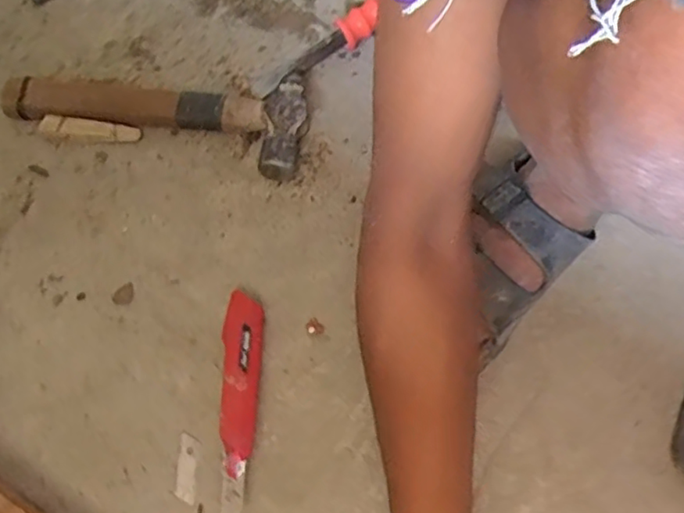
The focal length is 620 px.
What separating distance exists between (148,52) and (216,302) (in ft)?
0.971

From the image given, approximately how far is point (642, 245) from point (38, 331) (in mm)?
531

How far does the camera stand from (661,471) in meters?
0.500

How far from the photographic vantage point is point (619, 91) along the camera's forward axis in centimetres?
13.9

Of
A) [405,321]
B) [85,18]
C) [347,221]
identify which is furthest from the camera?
[85,18]

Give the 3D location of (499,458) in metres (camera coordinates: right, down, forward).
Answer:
(0.124, 0.160, 0.499)

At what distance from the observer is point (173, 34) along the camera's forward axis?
65.5 cm

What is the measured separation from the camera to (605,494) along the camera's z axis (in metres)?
0.490

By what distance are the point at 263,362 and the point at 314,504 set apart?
0.384 feet

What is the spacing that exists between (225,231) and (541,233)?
0.895 ft

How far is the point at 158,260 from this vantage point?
0.549 metres

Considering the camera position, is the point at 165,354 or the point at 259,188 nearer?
the point at 165,354

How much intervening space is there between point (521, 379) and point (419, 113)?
28.7 cm

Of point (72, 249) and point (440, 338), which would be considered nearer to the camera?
point (440, 338)

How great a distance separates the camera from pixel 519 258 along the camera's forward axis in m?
0.502

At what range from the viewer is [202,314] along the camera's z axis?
52.9 cm

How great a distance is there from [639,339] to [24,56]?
2.129 ft

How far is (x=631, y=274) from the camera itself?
1.827ft

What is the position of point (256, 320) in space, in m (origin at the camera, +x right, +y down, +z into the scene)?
(-0.072, 0.054, 0.522)

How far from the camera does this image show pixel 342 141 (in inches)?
23.93

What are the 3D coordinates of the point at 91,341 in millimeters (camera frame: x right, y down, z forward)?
(-213, 72, 517)

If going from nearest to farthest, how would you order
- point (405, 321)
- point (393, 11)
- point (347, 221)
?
point (393, 11) < point (405, 321) < point (347, 221)

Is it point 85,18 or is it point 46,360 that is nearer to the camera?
point 46,360
